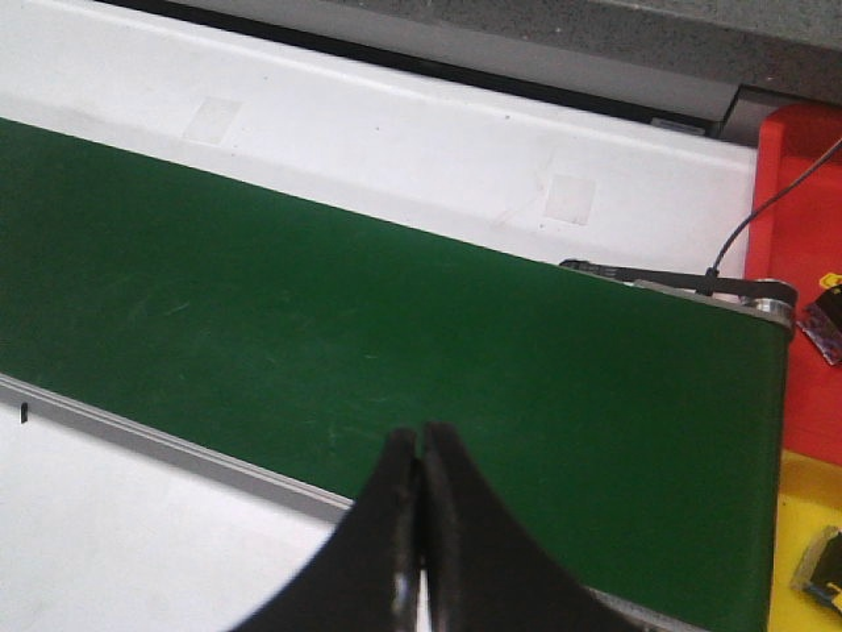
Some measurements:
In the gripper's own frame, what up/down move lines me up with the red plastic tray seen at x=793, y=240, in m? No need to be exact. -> down 0.04 metres
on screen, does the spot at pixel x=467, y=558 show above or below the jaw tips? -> below
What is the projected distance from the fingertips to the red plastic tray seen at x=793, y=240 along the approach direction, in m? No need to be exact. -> 0.31 metres
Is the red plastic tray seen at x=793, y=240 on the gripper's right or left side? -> right
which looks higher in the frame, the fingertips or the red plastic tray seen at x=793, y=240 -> the red plastic tray seen at x=793, y=240
